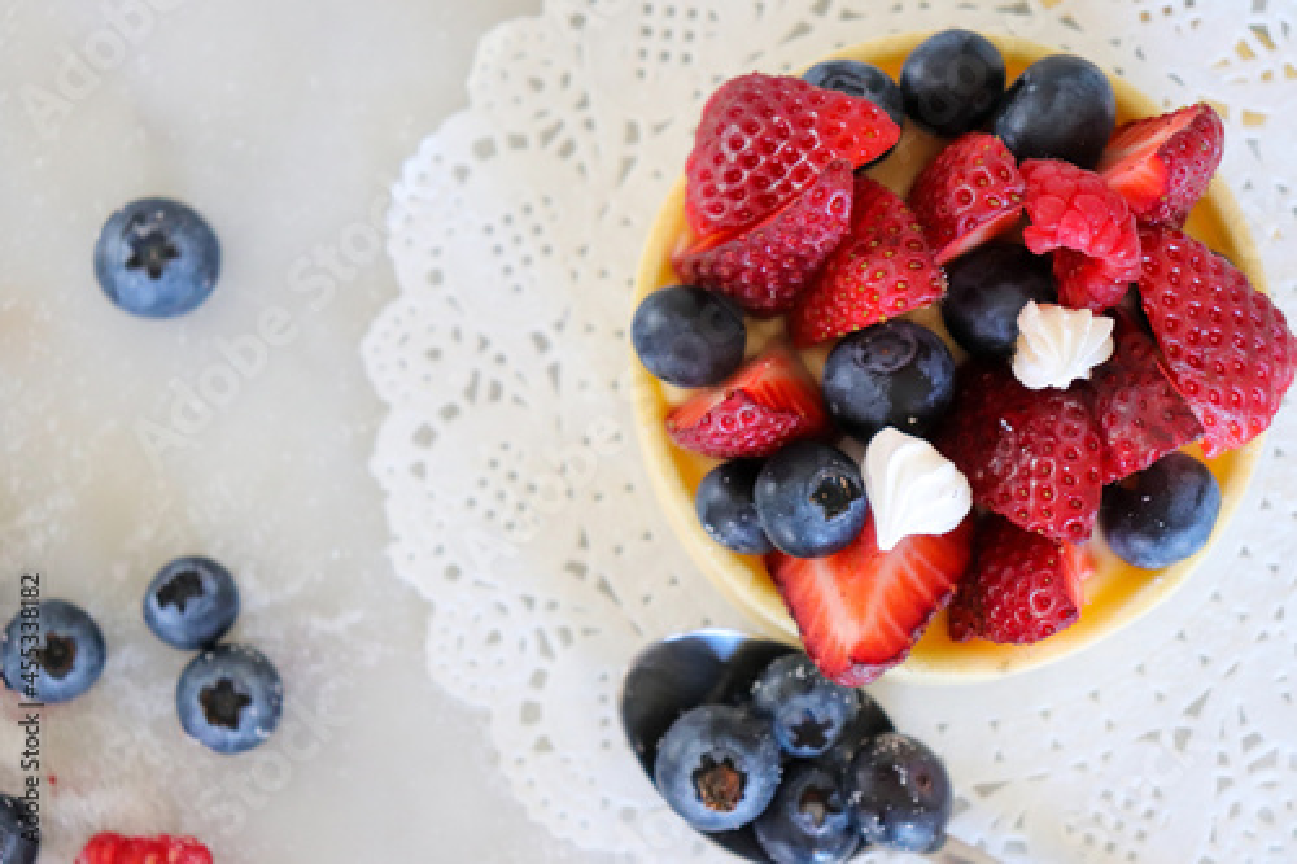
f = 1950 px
How far away does the blueberry located at [888, 380] sit from the point where this was shot (centimetres)? No need to be exact. Digits only. Answer: 22
What's the distance to the strawberry located at [870, 598] from the camera position (centimetres)? No need to be exact. Digits only. Answer: 23
